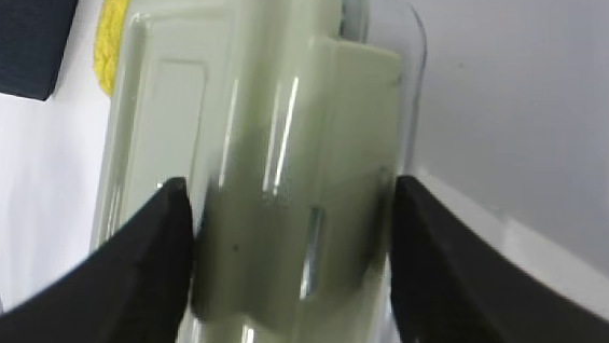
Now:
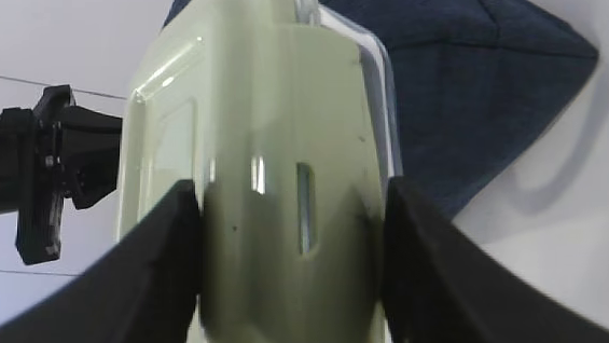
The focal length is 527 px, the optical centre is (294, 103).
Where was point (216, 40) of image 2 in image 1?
moved
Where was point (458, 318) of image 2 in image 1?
on the gripper
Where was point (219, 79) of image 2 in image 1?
moved
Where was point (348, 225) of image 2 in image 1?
moved
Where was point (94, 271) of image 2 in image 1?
on the gripper
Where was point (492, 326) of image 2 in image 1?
on the gripper
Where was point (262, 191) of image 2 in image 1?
moved
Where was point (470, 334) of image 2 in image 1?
on the gripper
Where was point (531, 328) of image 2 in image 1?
on the gripper
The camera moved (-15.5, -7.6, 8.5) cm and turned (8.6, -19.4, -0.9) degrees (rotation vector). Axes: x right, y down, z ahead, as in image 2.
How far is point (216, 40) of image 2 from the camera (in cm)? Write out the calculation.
In image 1: it moved, so can't triangulate
Estimated depth ≈ 11.5 cm
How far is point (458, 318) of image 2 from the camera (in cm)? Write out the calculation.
In image 1: it moves with the camera, so can't triangulate
Estimated depth ≈ 6.9 cm
